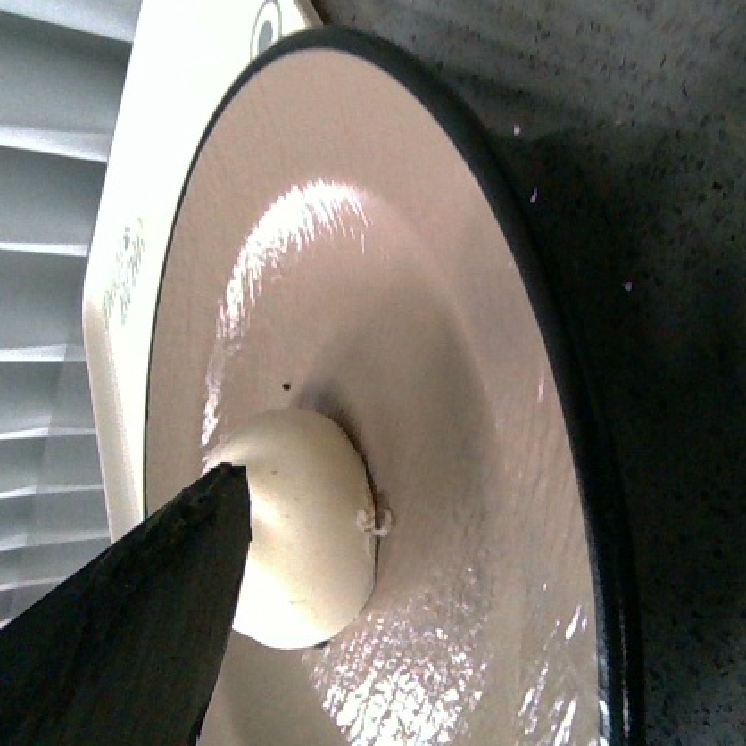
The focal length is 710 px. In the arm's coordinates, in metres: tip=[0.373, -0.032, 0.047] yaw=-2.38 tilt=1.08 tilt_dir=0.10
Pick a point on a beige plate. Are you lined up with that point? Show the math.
Beige plate: at (345, 282)
Spot straight below the gripper: (717, 462)
Offset right in the image: about -0.086 m
Offset up in the image: about 0.037 m
Image right, in the arm's axes = (cos(yaw), sin(yaw)) = (cos(-2.38), sin(-2.38)) = (-0.724, -0.690)
Image up, in the arm's axes = (-sin(yaw), cos(yaw)) = (0.690, -0.724)
Move = offset right * image right + offset up * image up = -0.086 * (-0.724, -0.690) + 0.037 * (0.690, -0.724) = (0.088, 0.033) m
Goal = tip + move = (0.373, -0.032) + (0.088, 0.033) = (0.461, 0.001) m
Distance to move = sqrt(0.088^2 + 0.033^2) = 0.094 m
Lined up (within 0.02 m)? 0.094 >= 0.02, so no
